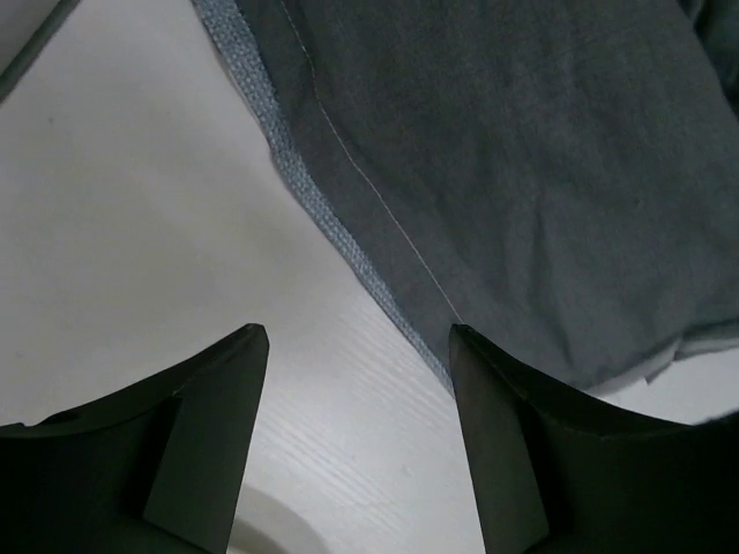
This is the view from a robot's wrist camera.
[request] So how far away from us is the spot at pixel (199, 283) in this picture (cm)? Just the number.
[reply] 20.4
[request] Given the cloth located at (531, 186) and the spot at pixel (206, 518), return the one farther from the camera.
[reply] cloth located at (531, 186)
[request] What's the camera's distance to the spot at pixel (382, 364) (cm)? Just the number.
[reply] 22.4
[request] Let me know the depth of the spot at pixel (102, 262). (Unit: cm) Just the number.
[reply] 19.6
